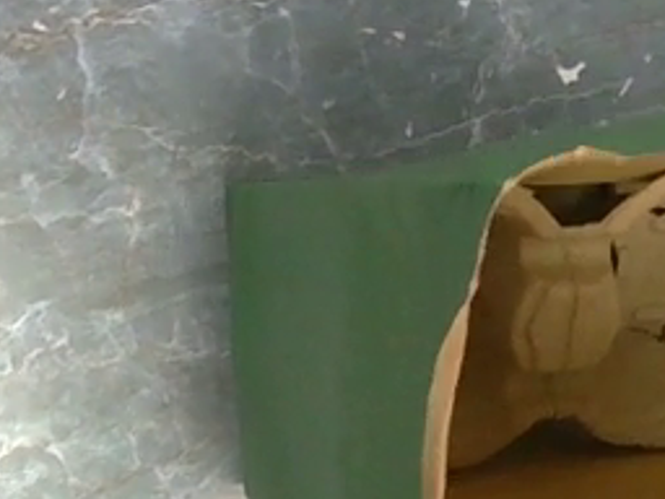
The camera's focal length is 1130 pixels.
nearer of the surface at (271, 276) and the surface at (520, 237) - The surface at (271, 276).
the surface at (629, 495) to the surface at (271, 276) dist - 15cm.
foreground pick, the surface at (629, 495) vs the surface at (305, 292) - The surface at (305, 292).
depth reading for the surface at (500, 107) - 41cm.
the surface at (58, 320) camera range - 38cm.
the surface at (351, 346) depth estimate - 20cm.
